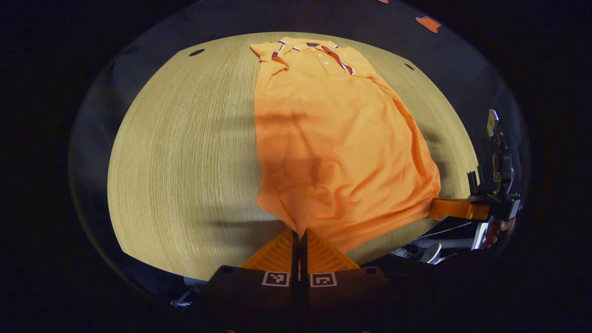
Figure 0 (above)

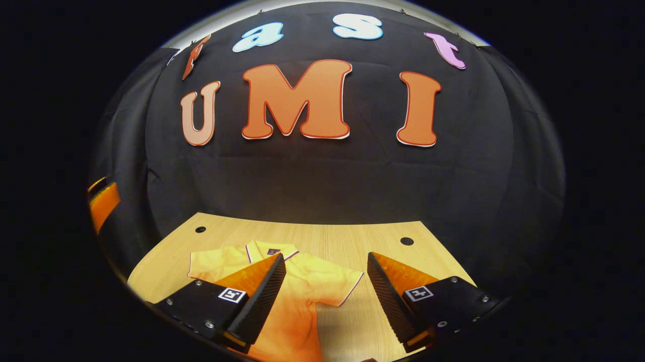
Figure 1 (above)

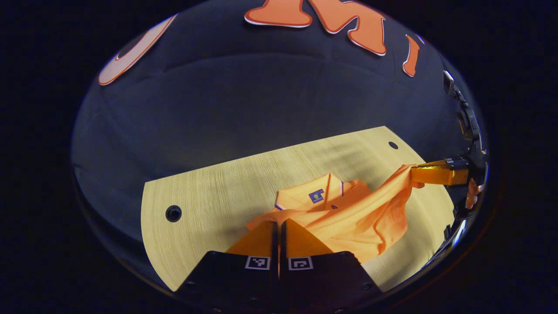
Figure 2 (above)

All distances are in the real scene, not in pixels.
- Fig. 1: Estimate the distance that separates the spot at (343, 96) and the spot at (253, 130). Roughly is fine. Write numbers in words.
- Twelve inches.
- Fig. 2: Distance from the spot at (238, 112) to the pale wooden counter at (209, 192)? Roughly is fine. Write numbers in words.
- Nine inches.
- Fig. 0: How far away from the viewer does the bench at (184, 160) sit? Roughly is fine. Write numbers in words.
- Seven inches.
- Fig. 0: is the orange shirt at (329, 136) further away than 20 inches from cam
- No.
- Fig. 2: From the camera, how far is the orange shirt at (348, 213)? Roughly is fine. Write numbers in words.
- Seven inches.
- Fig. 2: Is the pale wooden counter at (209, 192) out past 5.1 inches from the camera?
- Yes.
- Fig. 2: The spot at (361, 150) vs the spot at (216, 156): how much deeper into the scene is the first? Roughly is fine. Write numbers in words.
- Four inches.
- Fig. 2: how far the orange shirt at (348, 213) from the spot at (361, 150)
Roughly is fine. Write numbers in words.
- Fourteen inches.
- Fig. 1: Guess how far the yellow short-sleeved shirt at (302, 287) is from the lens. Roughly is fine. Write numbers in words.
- Twelve inches.
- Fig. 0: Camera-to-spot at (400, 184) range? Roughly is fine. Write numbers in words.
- Eight inches.
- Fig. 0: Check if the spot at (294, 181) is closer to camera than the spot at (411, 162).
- Yes.
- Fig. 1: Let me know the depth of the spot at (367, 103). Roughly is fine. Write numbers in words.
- Sixteen inches.
